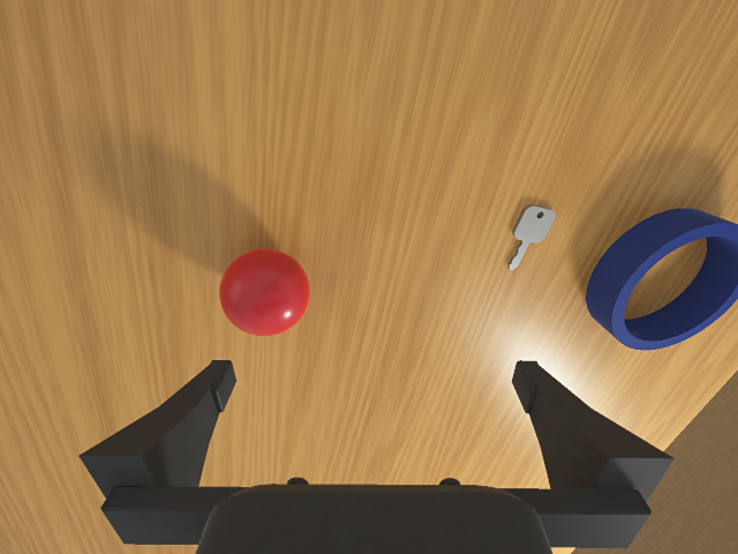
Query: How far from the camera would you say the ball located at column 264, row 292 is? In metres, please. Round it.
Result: Roughly 0.16 metres.
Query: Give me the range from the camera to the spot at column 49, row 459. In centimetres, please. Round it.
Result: 24 centimetres from the camera.
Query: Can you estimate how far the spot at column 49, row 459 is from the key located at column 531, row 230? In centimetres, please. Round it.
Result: Close to 34 centimetres.
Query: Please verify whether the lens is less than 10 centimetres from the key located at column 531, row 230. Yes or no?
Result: no
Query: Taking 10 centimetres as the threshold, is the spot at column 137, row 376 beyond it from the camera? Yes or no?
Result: yes
